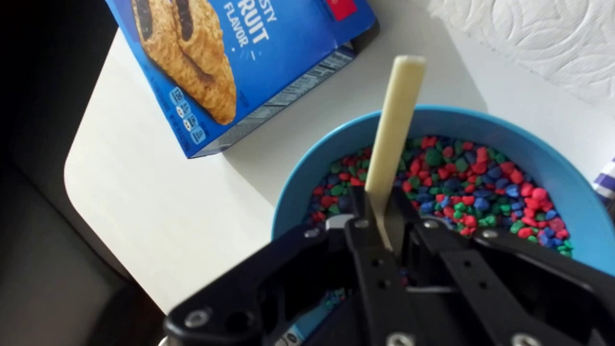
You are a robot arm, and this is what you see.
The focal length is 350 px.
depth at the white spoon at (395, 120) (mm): 136
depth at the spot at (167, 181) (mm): 339
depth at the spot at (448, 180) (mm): 200
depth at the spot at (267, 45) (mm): 225
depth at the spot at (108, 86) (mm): 350
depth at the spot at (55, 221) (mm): 870
